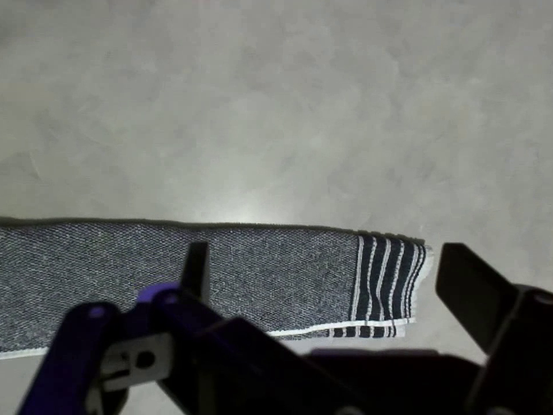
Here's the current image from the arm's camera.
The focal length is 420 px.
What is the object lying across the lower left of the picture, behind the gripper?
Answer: A folded grey towel
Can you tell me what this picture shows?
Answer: A dark robot gripper is positioned over a folded grey towel with black and white stripes at one end, lying on a plain pale grey surface.
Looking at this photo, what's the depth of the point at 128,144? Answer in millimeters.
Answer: approximately 456mm
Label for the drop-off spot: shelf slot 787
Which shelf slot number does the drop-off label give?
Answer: Slot 787
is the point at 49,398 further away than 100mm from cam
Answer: no
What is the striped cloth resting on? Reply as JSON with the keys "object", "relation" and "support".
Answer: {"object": "striped cloth", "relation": "on", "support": "pale grey surface"}
